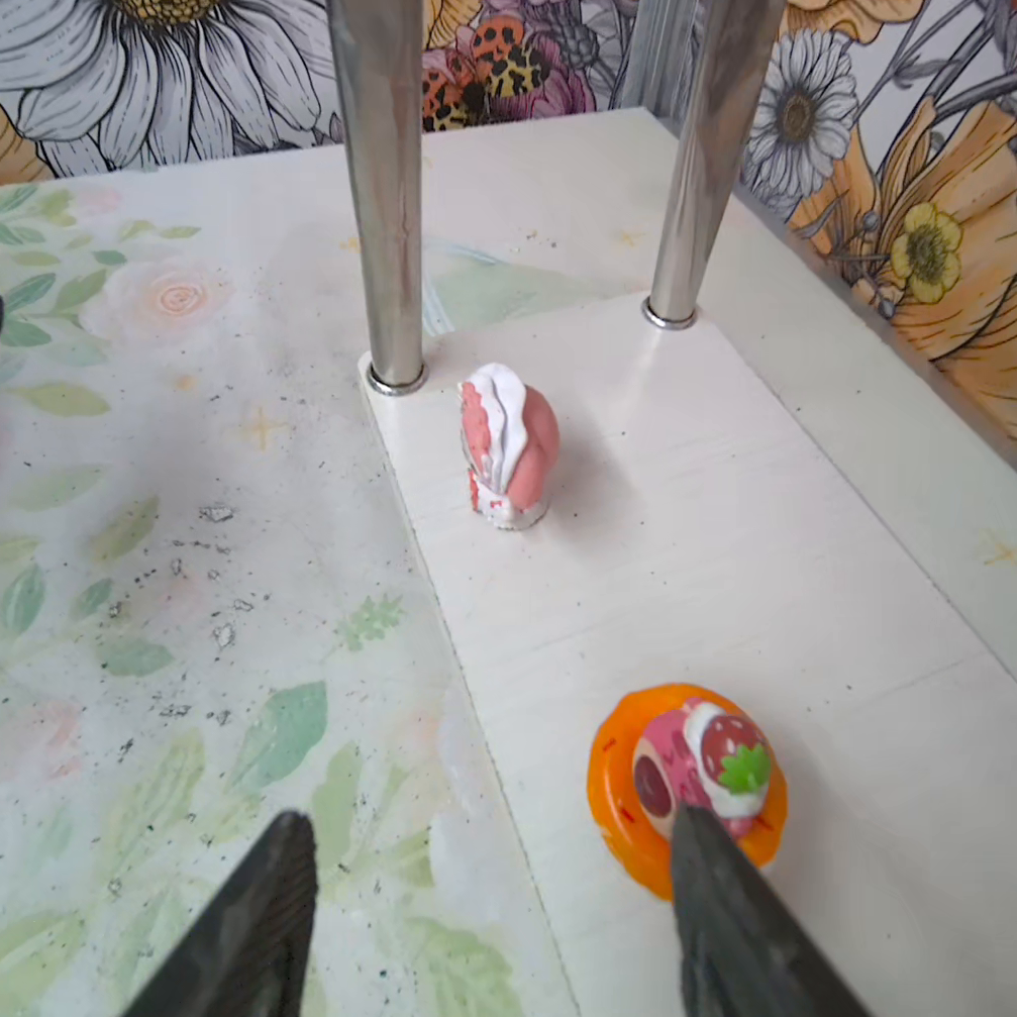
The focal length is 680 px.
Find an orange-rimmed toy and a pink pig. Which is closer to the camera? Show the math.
Orange-rimmed toy: pixel (634, 841), depth ≈ 18.9 cm
Pink pig: pixel (506, 412), depth ≈ 25.2 cm
Compare the depths: 18.9 < 25.2
Closer to the camera: orange-rimmed toy
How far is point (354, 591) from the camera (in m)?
0.341
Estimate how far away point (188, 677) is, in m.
0.311
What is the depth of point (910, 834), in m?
0.224
